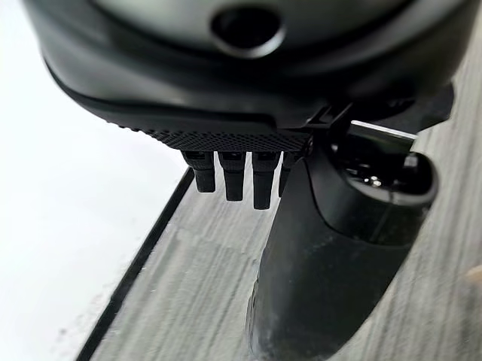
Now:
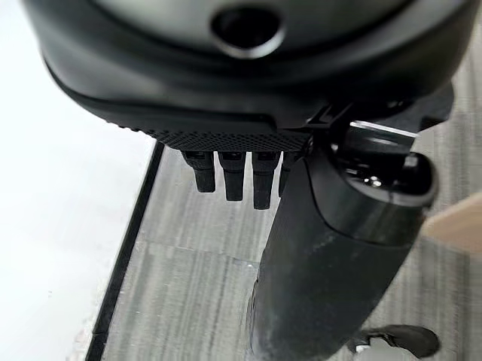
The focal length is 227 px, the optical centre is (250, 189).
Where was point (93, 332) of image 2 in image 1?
[110, 298]
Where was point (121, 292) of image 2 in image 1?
[143, 268]
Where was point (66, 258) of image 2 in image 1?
[105, 221]
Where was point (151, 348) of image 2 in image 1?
[156, 330]
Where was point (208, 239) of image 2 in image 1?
[233, 236]
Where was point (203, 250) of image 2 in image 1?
[226, 246]
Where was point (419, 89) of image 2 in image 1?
on the gripper
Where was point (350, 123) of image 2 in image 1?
on the gripper
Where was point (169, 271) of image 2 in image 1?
[190, 259]
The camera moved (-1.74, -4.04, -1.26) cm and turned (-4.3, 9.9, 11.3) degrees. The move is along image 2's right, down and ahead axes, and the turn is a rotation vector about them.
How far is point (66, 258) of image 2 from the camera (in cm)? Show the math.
Match in image 1: (105, 221)
Lens distortion: small
With the camera's turn undone = (105, 221) rotated by (4.3, -9.9, -11.3) degrees = (54, 242)
Disparity in y = 242 - 258 = -16 px
Pixels from centre = 242 - 189 = 53 px
Depth = (focal length · move down - pixels from centre · move ahead) / disparity = (227 · (-4.04) - 53 · (-1.26)) / (-16) = (-917.08 - (-66.78)) / (-16) = -850.3 / (-16) = 53.1 cm
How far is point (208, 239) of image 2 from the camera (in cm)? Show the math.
Match in image 1: (233, 236)
Lens distortion: small
With the camera's turn undone = (233, 236) rotated by (4.3, -9.9, -11.3) degrees = (201, 226)
Disparity in y = 226 - 239 = -13 px
Pixels from centre = 226 - 189 = 37 px
Depth = (focal length · move down - pixels from centre · move ahead) / disparity = (227 · (-4.04) - 37 · (-1.26)) / (-13) = (-917.08 - (-46.62)) / (-13) = -870.46 / (-13) = 67.0 cm
